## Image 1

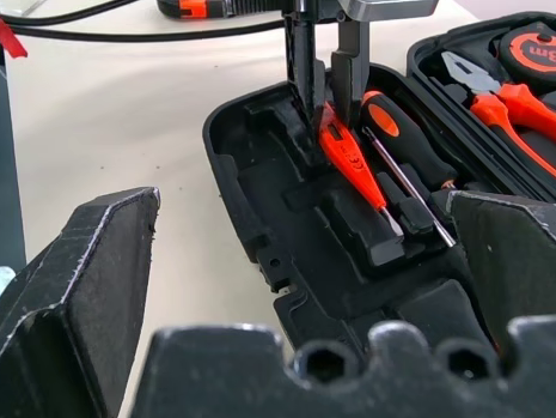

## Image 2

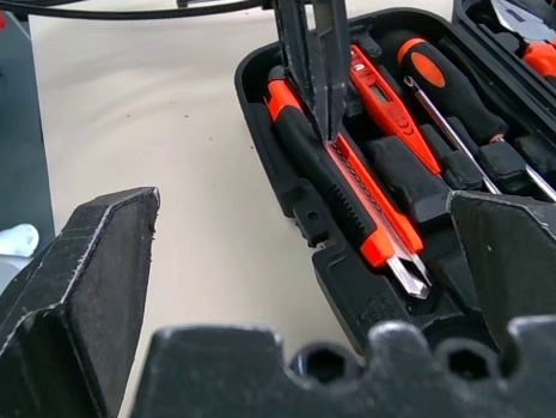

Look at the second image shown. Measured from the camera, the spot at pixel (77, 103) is 30.4 cm away.
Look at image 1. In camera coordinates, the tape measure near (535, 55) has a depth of 31.8 cm.
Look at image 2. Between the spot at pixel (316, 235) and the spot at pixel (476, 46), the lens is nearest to the spot at pixel (316, 235).
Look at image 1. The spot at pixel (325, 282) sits 23.9 cm from the camera.
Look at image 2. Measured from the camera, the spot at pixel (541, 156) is 23.3 cm away.
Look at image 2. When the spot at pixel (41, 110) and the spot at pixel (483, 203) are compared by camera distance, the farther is the spot at pixel (41, 110).
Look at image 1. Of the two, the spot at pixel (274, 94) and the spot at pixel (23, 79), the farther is the spot at pixel (23, 79).
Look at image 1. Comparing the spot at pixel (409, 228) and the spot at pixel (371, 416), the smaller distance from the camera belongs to the spot at pixel (371, 416).
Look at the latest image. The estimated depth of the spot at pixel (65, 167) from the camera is 27.3 cm.
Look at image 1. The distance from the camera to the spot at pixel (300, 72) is 26.0 cm.
